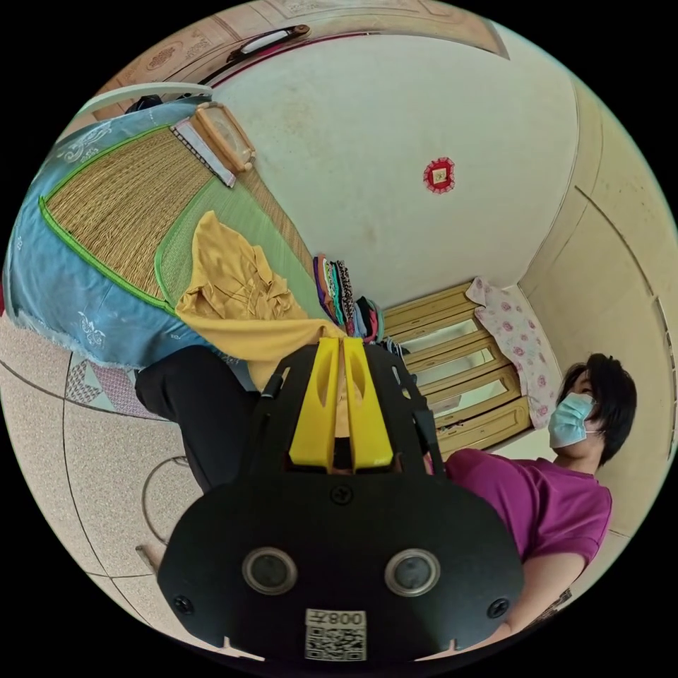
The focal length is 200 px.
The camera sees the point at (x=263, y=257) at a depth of 0.7 metres.
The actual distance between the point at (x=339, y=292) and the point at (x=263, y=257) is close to 0.8 metres.
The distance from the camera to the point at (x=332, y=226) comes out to 1.4 metres.
